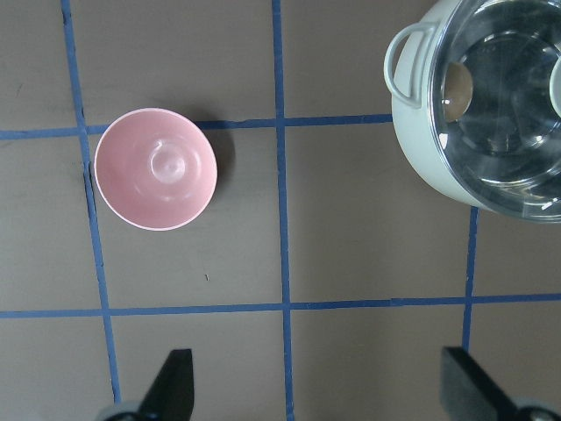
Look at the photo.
What depth does the camera see point column 248, row 28 at, in centimetres? Reply in plain English.
Roughly 46.6 centimetres.
Estimate depth: point column 148, row 282. I need it in centimetres. Reply in plain English.
Maybe 53.3 centimetres.
How far is it from point column 3, row 320 over to point column 298, row 117, in centimetres? Reply in plain English.
The distance is about 48.0 centimetres.
From this vantage point, how far off is point column 298, row 117, in centimetres? Reply in plain English.
48.7 centimetres or so.
Given point column 3, row 320 and point column 188, row 23, return the one closer to the camera. Reply in plain English.
Point column 188, row 23 is in front.
Work out how far point column 135, row 153 is from the camera's viewpoint. I need it in centimetres. Reply in plain English.
48.6 centimetres.
